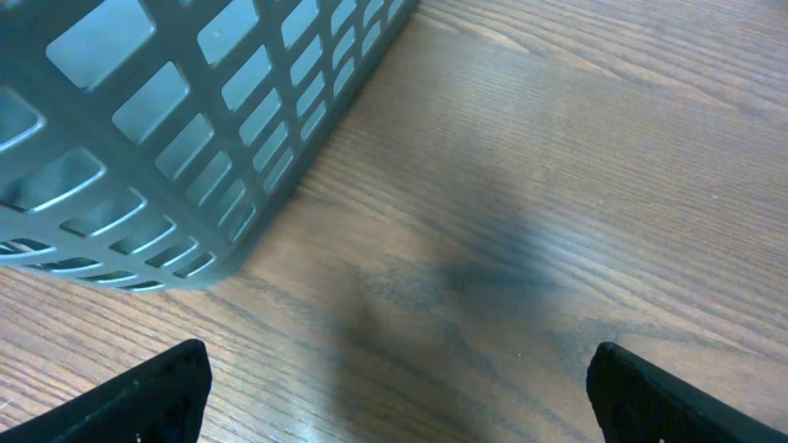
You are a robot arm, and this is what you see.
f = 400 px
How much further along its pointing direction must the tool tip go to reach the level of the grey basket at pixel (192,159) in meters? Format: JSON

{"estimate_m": 0.060}

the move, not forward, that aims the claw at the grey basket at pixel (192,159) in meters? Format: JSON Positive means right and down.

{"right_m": -0.069, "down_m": -0.032}

